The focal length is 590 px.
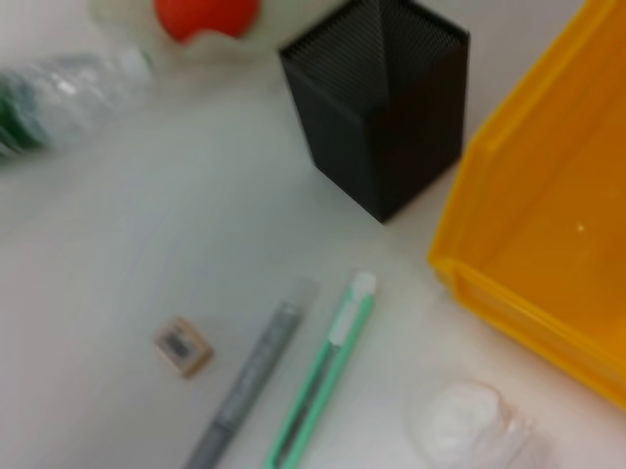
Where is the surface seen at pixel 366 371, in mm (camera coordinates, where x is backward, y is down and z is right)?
(-337, 77, 27)

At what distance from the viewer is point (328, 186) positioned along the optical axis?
40.1 cm

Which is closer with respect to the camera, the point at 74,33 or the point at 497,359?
the point at 497,359

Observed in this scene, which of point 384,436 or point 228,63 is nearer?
point 384,436

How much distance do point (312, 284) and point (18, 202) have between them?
24.2 cm

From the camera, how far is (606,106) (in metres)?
0.368

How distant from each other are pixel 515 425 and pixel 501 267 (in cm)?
9.1

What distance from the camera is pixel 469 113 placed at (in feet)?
1.346

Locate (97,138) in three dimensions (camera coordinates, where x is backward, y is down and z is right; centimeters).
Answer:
(-46.3, -7.6, -17.3)

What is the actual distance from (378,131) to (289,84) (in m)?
0.063

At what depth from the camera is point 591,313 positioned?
1.082 ft

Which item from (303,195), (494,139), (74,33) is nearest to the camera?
(494,139)

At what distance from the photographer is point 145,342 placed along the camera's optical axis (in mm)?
371

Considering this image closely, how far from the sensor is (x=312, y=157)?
0.397 meters

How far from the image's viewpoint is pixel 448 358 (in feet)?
1.090

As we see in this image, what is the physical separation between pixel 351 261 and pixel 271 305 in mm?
57

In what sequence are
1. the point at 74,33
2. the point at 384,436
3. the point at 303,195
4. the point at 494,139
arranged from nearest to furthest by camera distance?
1. the point at 494,139
2. the point at 384,436
3. the point at 303,195
4. the point at 74,33

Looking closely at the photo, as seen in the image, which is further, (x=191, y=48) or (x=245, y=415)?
(x=191, y=48)

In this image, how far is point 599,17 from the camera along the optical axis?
0.276 metres

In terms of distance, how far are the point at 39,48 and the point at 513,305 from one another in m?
0.474

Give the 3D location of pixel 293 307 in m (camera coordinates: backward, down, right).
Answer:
(-0.362, 0.044, -0.016)

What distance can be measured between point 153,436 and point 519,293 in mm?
226

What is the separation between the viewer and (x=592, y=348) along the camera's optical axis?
0.877 feet
